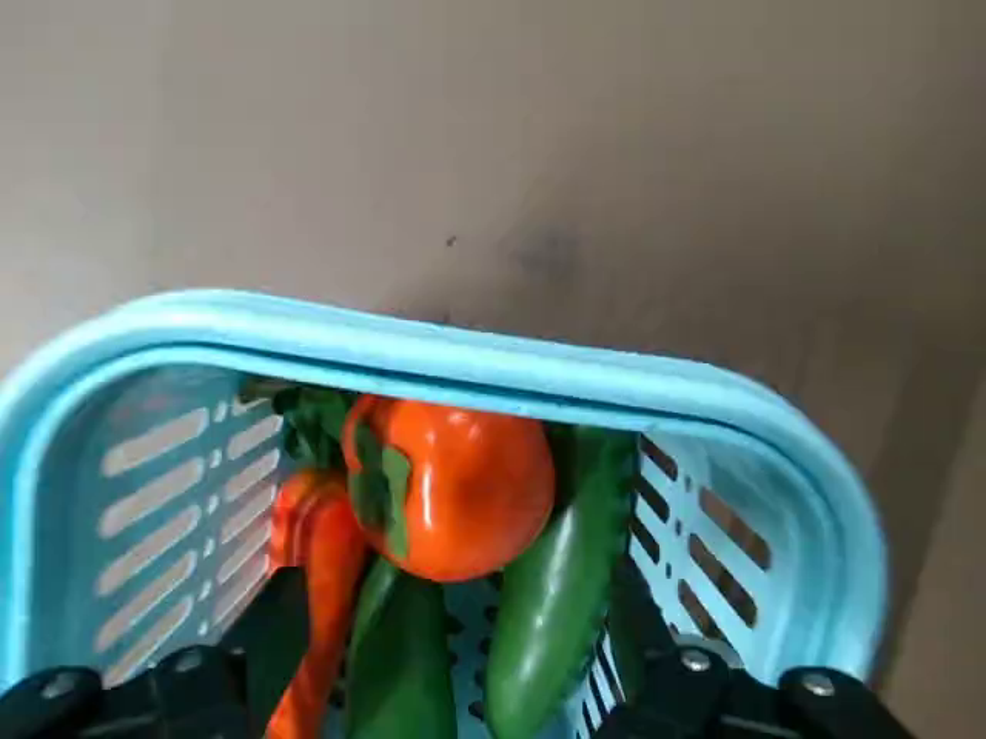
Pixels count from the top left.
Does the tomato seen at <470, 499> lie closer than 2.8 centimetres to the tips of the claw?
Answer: No.
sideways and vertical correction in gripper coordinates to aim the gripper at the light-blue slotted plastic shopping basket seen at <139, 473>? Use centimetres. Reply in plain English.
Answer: To line the gripper up with the light-blue slotted plastic shopping basket seen at <139, 473> in its own frame, it should move 8.7 centimetres left and 2.7 centimetres up.
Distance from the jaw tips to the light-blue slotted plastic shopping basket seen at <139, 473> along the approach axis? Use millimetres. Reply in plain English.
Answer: The approach-axis offset between the TCP and the light-blue slotted plastic shopping basket seen at <139, 473> is 7 millimetres.
